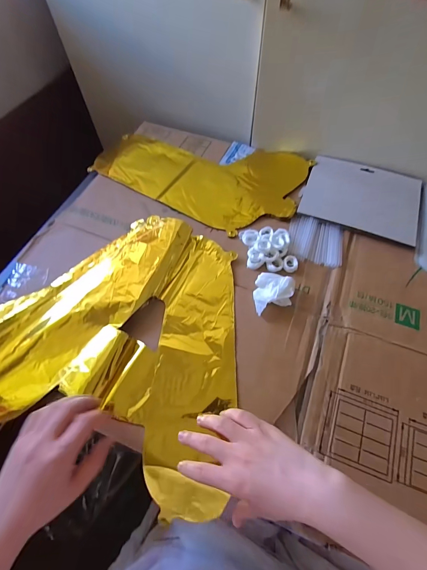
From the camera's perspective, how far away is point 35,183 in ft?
2.840

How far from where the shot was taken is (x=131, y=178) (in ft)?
1.851

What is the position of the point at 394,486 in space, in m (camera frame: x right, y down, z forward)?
(0.204, 0.226, 0.329)

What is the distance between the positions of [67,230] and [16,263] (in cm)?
9.5

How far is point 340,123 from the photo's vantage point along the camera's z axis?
645 mm

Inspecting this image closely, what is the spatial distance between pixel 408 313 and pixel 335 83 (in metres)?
0.495

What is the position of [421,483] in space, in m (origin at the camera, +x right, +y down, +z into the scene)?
(0.235, 0.223, 0.331)

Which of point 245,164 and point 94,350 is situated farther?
point 245,164

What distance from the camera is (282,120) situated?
677 mm

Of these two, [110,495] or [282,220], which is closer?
[282,220]

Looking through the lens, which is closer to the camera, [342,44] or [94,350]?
[94,350]

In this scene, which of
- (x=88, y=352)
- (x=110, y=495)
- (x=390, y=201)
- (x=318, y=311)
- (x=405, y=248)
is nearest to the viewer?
(x=88, y=352)

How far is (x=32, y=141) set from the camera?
815mm

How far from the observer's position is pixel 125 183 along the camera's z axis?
557 millimetres

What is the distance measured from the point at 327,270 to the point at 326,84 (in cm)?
42.8

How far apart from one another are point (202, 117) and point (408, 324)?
2.132 ft

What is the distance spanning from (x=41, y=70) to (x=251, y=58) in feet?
2.082

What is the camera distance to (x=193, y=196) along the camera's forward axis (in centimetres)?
53.8

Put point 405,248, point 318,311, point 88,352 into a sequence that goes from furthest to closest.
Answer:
point 405,248 > point 318,311 > point 88,352

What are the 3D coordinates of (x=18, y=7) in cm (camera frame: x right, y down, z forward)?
(-47.8, -67.9, 71.8)

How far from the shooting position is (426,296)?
43.7cm

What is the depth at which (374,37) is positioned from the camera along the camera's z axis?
0.541 metres

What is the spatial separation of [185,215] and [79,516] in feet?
2.325
